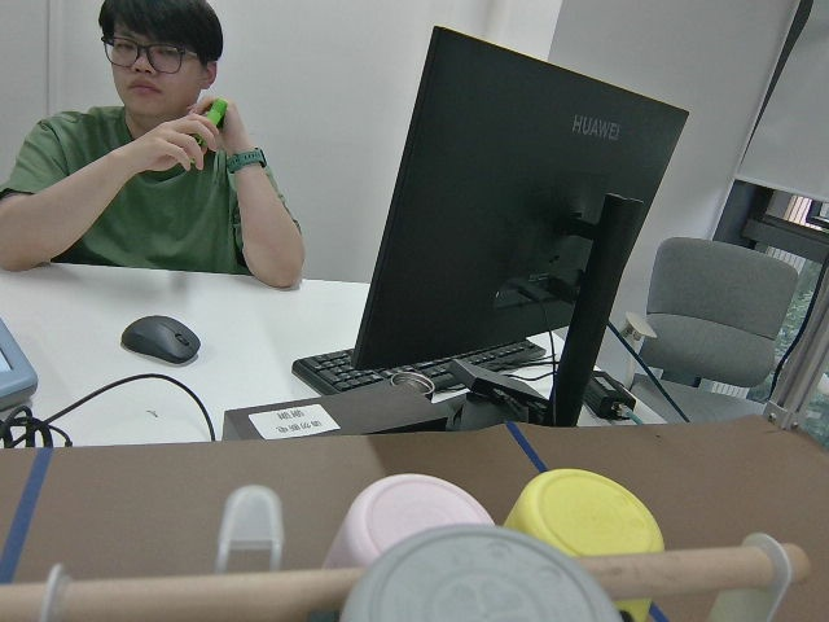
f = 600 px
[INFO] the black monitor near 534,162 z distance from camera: 61.3 centimeters
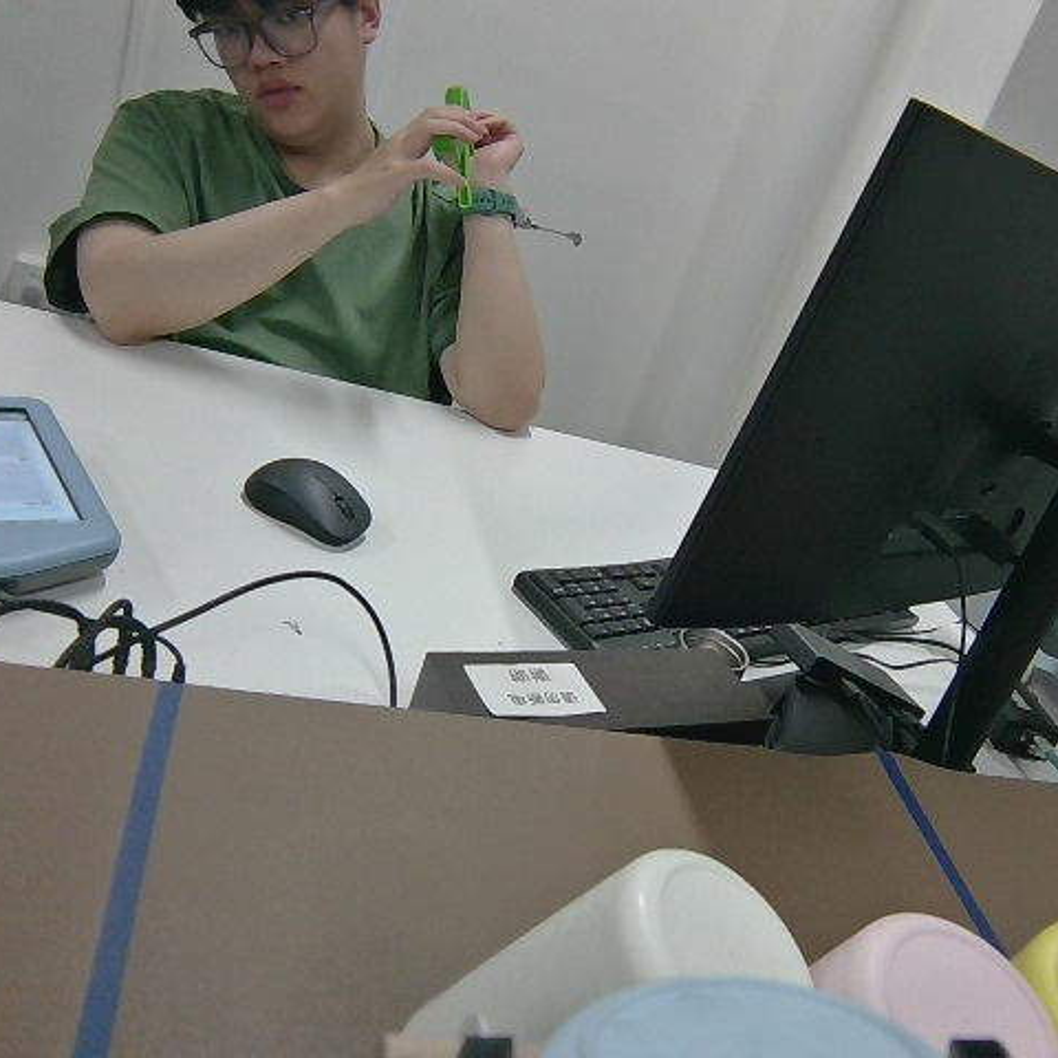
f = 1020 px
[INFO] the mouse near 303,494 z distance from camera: 81.5 centimeters
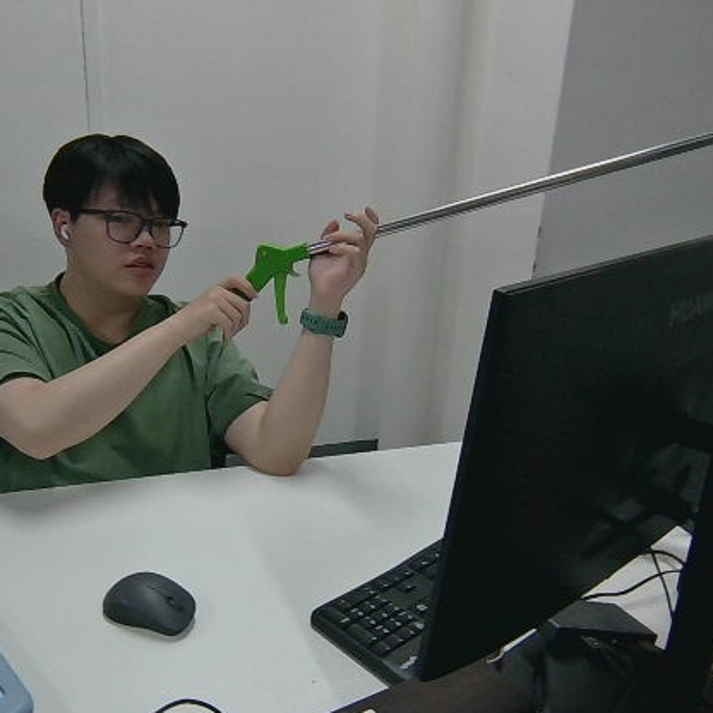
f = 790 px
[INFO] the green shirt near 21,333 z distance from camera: 113.6 centimeters
